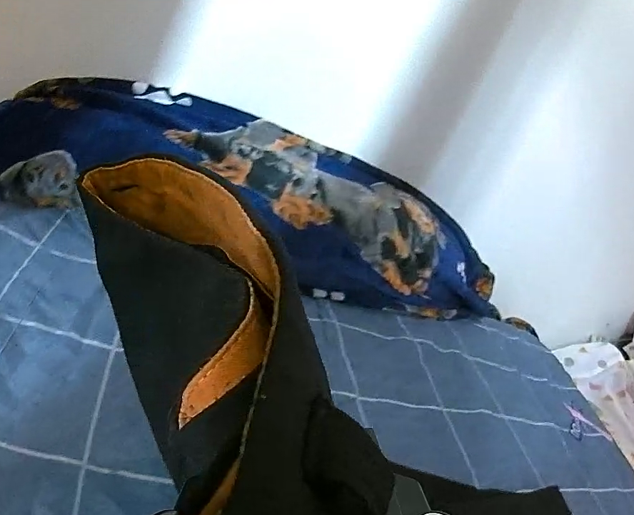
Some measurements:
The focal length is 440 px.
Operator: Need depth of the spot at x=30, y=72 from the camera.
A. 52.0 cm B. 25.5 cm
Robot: A.
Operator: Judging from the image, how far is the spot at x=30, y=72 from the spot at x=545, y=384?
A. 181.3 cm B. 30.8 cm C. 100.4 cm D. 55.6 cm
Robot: C.
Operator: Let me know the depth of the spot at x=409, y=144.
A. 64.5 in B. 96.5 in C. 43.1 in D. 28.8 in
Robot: D.
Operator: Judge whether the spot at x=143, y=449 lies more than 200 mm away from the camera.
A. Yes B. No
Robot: A.
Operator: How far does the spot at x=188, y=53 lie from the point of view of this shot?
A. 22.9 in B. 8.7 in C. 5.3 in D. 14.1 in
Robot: A.
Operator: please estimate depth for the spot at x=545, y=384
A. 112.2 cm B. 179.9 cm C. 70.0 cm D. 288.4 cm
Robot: C.
